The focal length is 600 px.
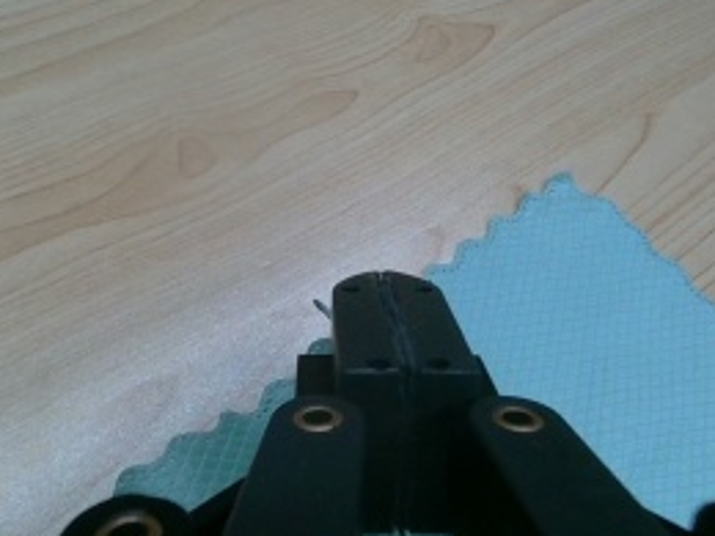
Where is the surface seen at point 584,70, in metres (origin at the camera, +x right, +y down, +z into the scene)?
(0.081, -0.071, 0.221)

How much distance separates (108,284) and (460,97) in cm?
12.7

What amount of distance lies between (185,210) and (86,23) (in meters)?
0.08

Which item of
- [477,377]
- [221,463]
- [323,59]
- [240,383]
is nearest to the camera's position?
[477,377]

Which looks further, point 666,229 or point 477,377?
point 666,229

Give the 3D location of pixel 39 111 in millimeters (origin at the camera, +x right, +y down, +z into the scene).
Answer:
(-93, -46, 169)

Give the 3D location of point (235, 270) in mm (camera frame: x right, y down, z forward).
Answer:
(-32, 1, 152)

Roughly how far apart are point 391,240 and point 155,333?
68 millimetres

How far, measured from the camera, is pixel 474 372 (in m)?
0.08

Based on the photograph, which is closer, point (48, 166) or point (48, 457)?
point (48, 457)

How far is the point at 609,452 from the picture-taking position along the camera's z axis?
0.468 ft

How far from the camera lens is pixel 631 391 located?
153 millimetres

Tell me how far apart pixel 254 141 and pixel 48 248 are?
6.5cm

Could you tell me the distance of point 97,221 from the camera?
153mm

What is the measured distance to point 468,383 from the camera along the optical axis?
8.2cm

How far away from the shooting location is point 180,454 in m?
0.13

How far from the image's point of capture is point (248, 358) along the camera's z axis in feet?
0.46

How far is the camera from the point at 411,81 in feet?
0.66

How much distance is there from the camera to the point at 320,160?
0.18m

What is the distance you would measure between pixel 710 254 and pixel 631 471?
0.08m

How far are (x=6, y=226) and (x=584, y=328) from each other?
153 millimetres

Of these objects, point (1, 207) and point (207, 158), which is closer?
point (1, 207)

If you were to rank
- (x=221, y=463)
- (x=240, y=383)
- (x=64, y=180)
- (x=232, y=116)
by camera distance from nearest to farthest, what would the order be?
(x=221, y=463) < (x=240, y=383) < (x=64, y=180) < (x=232, y=116)
